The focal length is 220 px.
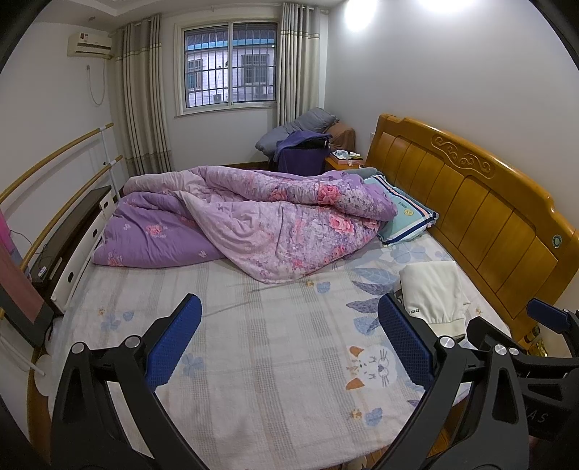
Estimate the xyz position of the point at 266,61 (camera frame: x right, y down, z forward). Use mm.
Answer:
(-323, -2482, 2499)

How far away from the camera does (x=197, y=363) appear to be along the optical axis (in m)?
0.59

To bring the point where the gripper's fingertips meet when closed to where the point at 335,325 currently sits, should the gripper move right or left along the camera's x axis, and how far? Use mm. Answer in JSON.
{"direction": "right", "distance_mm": 168}

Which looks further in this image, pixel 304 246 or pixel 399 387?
pixel 304 246

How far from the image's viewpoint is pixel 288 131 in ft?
8.19

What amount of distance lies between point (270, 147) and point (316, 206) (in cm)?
157.6

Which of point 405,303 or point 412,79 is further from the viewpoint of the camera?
point 412,79

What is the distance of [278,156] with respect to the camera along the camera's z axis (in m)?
2.16

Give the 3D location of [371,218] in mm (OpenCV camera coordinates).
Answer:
(398, -72, 1028)

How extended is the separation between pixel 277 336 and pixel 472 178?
1201 mm

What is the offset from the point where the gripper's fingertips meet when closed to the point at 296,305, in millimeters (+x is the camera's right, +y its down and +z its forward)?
(27, 239, 691)

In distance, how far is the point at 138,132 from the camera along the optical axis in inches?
91.88

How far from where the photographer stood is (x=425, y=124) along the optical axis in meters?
1.13

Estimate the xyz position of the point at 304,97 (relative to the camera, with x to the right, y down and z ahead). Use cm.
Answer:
(21.1, -189.4, 267.2)

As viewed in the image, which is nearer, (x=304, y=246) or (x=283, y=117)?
(x=304, y=246)

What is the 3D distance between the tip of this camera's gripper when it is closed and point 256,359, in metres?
0.64

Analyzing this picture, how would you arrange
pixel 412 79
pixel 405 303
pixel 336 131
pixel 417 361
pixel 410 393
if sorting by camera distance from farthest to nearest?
pixel 336 131 → pixel 412 79 → pixel 405 303 → pixel 410 393 → pixel 417 361

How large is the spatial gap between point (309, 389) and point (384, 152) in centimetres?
163.1

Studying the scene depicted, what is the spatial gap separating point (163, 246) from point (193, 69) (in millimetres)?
2845

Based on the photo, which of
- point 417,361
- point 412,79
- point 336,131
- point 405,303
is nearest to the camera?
point 417,361

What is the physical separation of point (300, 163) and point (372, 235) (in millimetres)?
1367

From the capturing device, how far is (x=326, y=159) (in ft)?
7.12

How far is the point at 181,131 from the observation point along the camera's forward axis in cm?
258.7

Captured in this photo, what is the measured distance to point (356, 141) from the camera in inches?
87.31

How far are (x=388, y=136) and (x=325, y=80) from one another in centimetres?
184.3

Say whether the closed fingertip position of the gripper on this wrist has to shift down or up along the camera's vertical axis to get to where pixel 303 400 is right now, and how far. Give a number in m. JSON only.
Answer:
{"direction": "down", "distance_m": 0.465}

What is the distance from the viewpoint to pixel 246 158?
3.05m
